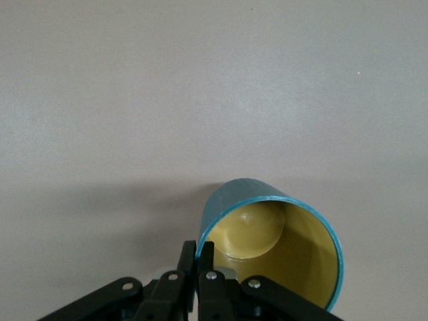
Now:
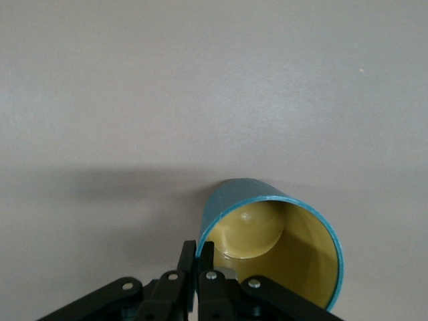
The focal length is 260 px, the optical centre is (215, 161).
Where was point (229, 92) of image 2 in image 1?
[251, 101]
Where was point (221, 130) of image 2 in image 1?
[247, 133]
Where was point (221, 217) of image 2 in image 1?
moved
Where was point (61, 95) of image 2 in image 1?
[115, 116]
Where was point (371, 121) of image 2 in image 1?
[370, 114]
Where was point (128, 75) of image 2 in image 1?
[167, 95]
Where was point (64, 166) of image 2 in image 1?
[121, 174]
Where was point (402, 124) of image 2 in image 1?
[396, 114]
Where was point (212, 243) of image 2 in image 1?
on the gripper
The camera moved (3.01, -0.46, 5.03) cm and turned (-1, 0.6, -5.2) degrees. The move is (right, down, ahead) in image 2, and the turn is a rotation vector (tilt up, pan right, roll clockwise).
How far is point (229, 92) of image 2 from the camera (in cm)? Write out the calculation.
Same point in image 1: (251, 101)
Lens distortion: small
Corrected for the turn = (251, 101) rotated by (1, -0.6, 5.2) degrees = (254, 100)
Disparity in x = 254 - 229 = 25 px
Pixels from centre = 254 - 215 = 39 px
Depth = (focal length * move right - pixels from centre * move ahead) / disparity = (260 * 3.01 - 39 * 5.03) / 25 = (782.6 - 196.17) / 25 = 586.43 / 25 = 23.5 cm
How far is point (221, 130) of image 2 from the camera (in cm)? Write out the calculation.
Same point in image 1: (247, 133)
Lens distortion: small
Corrected for the turn = (247, 133) rotated by (1, -0.6, 5.2) degrees = (247, 131)
Disparity in x = 247 - 221 = 26 px
Pixels from centre = 247 - 215 = 32 px
Depth = (focal length * move right - pixels from centre * move ahead) / disparity = (260 * 3.01 - 32 * 5.03) / 26 = (782.6 - 160.96) / 26 = 621.64 / 26 = 23.9 cm
